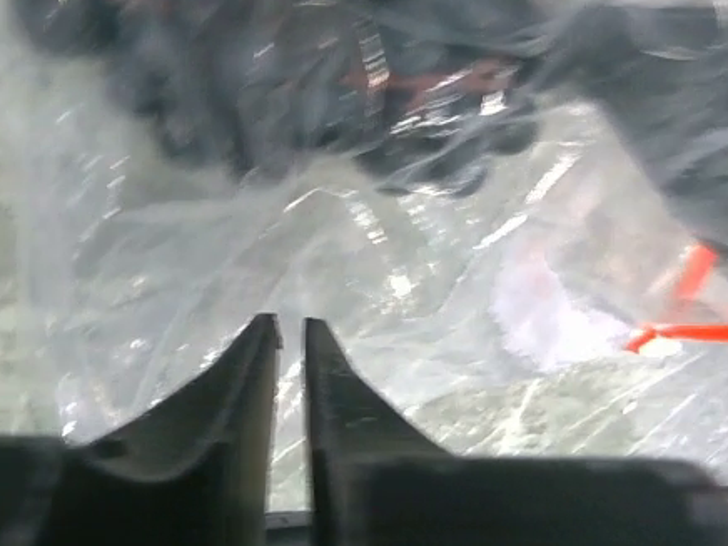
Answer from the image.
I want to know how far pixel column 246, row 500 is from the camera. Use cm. around 8.2 cm
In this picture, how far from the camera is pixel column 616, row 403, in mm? around 369 mm
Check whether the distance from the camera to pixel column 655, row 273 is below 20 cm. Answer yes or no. no
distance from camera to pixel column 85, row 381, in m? around 0.204 m
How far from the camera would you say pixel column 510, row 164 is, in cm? around 22.9 cm
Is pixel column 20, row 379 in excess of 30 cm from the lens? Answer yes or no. no
